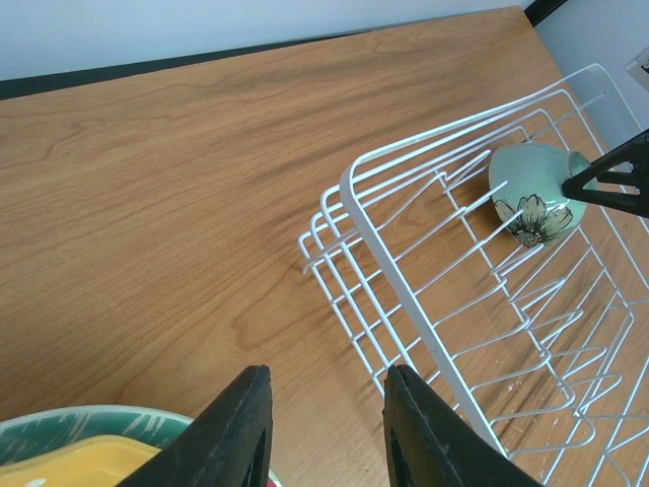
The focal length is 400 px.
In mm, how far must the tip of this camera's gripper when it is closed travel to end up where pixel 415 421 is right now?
31

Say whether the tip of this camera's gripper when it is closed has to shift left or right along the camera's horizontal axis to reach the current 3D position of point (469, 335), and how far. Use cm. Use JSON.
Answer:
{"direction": "right", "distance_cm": 13.5}

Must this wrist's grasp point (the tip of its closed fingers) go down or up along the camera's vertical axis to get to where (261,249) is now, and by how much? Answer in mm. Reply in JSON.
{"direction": "up", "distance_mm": 32}

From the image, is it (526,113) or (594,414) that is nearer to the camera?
(594,414)

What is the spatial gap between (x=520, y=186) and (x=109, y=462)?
1.267ft

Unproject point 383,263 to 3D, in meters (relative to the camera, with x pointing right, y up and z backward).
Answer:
(0.031, -0.009, -0.197)

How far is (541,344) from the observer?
403 mm

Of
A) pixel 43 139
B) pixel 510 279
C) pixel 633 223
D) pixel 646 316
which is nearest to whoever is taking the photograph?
pixel 43 139

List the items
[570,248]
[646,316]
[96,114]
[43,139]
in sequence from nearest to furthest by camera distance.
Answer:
1. [43,139]
2. [96,114]
3. [570,248]
4. [646,316]

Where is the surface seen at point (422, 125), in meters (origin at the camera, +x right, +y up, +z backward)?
(0.108, 0.128, -0.424)

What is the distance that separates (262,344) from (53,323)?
4.80 inches

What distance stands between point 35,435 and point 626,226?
72.4cm

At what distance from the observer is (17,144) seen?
23.2cm

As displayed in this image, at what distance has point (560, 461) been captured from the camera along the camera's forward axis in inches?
14.77

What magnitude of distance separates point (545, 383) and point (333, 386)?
24.9 centimetres

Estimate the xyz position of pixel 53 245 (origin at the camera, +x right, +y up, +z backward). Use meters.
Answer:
(-0.154, 0.000, -0.226)

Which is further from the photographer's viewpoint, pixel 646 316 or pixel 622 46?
pixel 622 46

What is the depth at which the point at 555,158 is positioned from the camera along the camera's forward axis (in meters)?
0.38

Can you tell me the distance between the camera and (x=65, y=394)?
0.684ft

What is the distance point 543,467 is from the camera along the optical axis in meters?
0.36

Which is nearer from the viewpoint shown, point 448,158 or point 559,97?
point 448,158

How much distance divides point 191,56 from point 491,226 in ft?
1.11

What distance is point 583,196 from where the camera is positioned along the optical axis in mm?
354

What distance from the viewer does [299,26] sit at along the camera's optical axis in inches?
14.76

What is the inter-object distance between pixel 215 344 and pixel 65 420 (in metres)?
0.10

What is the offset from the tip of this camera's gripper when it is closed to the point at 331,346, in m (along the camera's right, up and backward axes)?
(0.006, -0.040, -0.198)

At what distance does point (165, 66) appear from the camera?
1.020ft
